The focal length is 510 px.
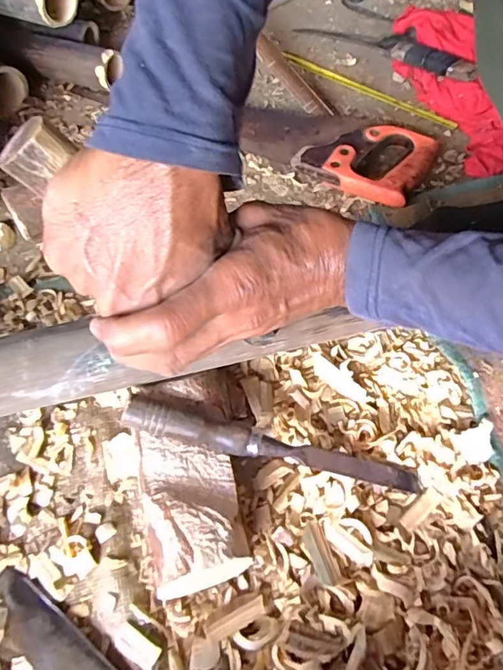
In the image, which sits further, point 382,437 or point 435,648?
point 382,437

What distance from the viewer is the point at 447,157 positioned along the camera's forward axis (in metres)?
0.613

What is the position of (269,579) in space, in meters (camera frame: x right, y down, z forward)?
(0.014, 0.175, 0.425)

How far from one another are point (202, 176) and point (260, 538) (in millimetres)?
302

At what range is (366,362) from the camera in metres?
0.496

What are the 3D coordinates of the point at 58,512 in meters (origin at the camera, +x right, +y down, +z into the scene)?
(-0.154, 0.135, 0.444)

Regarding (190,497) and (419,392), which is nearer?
(190,497)

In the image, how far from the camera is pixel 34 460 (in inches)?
18.04

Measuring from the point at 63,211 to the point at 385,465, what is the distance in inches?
12.77

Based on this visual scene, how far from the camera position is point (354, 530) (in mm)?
429

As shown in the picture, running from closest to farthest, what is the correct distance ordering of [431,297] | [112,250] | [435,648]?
[112,250] → [431,297] → [435,648]

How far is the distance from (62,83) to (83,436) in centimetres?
50.5

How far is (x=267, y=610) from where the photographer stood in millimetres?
414

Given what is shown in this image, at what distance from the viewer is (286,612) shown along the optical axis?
409 millimetres

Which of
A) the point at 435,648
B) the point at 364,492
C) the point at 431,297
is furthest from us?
the point at 364,492

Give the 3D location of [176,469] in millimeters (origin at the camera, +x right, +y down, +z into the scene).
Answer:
(-56, 95, 411)

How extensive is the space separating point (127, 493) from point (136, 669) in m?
0.111

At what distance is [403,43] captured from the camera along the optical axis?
66.9 cm

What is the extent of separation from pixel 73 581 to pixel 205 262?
28.3 cm

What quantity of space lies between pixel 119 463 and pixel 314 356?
0.193m

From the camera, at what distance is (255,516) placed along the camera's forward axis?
1.455 feet

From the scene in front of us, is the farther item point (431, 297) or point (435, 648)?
point (435, 648)

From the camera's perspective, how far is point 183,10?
223 millimetres
